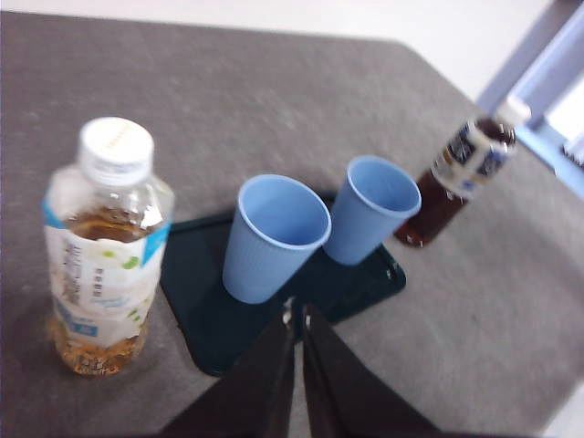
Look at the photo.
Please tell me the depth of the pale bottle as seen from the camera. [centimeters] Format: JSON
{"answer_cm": 20.6}
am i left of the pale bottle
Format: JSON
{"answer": false}
